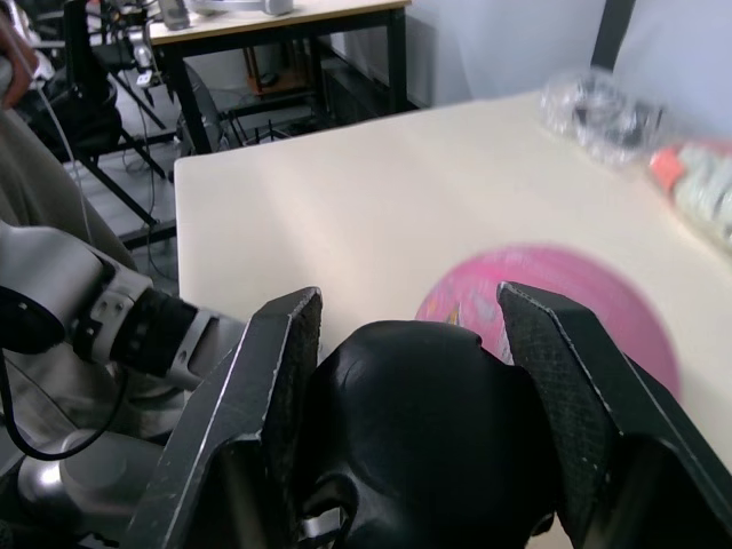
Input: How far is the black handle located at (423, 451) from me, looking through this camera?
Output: 65mm
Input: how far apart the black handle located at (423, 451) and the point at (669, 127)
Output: 797mm
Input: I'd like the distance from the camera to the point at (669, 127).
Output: 663mm
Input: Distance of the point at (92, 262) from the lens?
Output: 315mm
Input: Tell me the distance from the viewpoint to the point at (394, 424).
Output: 67mm
